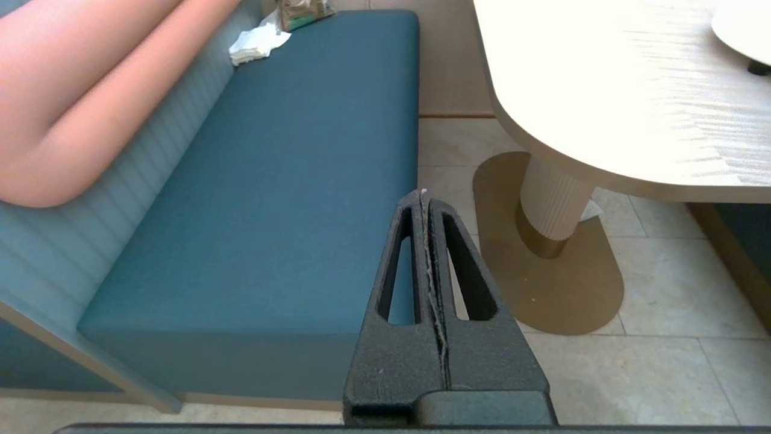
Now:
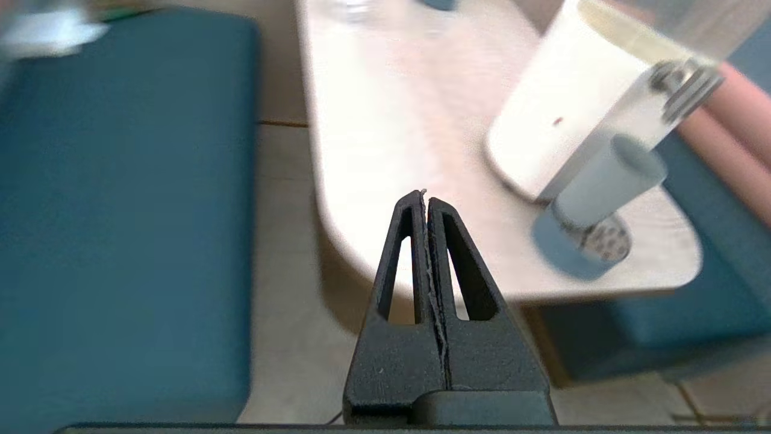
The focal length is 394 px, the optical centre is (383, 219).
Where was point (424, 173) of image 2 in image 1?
[623, 68]
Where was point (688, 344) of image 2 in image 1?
out of view
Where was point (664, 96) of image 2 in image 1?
out of view
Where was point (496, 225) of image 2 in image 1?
[746, 114]
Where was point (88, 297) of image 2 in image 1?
[272, 233]
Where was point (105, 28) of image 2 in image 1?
[289, 35]
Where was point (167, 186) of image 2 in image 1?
[338, 146]
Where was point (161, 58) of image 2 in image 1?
[335, 50]
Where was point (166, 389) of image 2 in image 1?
[334, 317]
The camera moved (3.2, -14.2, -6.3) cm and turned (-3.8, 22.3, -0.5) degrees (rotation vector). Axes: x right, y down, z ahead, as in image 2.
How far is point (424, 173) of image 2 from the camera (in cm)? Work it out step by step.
In image 1: (623, 68)
Lens distortion: small
Without the rotation = (623, 68) rotated by (3.8, -22.3, 0.5) degrees = (450, 62)
Parallax in y = 62 - 173 = -111 px
Pixels from centre = 62 - 219 = -157 px
Depth = (focal length * move down - pixels from centre * move ahead) / parallax = (394 * (-14.2) - (-157) * (-6.3)) / (-111) = (-5594.8 - 989.1) / (-111) = -6583.9 / (-111) = 59.3 cm
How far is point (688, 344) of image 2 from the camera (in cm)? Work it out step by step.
In image 1: out of view, so can't triangulate
Estimated depth ~ 98.6 cm
